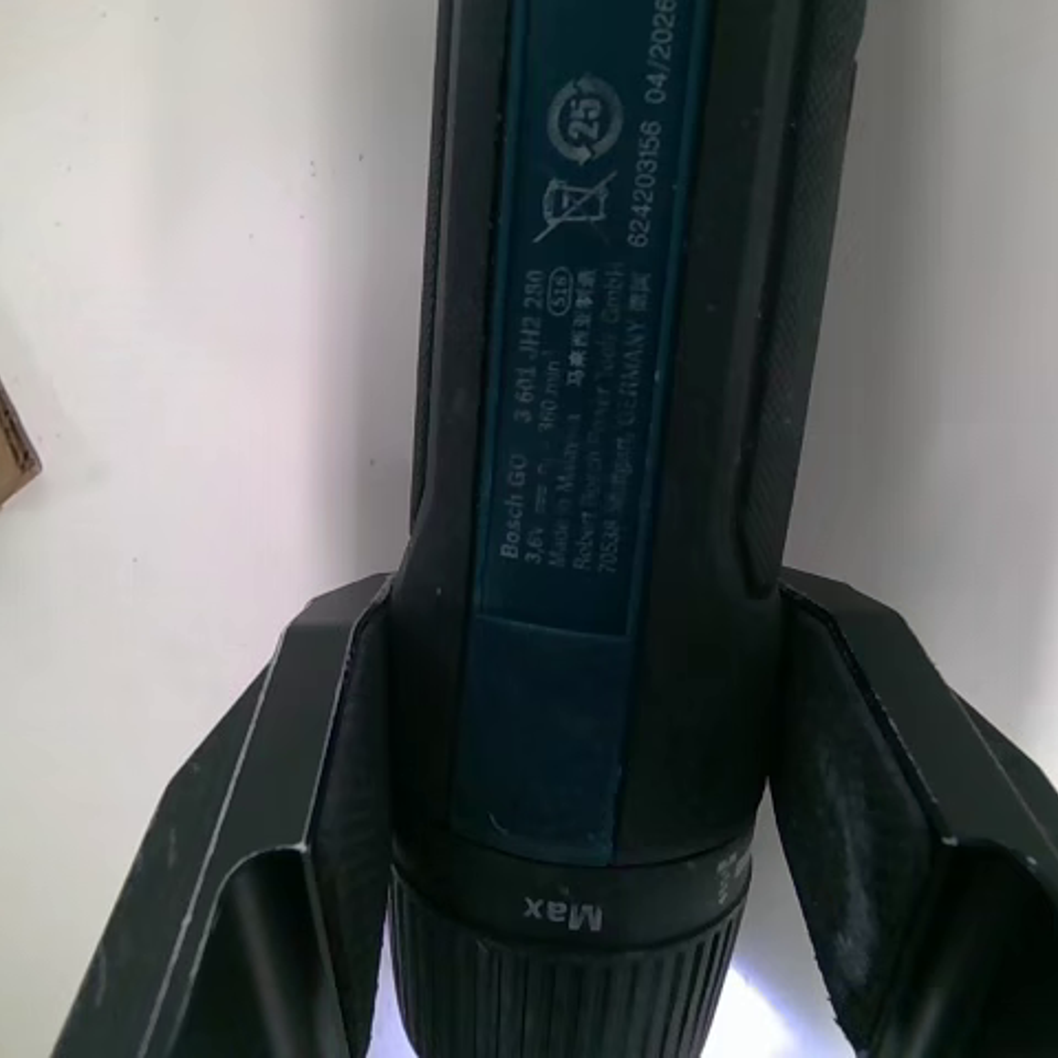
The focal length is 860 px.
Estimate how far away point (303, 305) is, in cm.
11.6
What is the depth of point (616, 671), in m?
0.072
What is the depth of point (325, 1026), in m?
0.067
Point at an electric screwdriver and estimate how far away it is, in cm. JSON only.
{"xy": [640, 153], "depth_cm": 6.4}
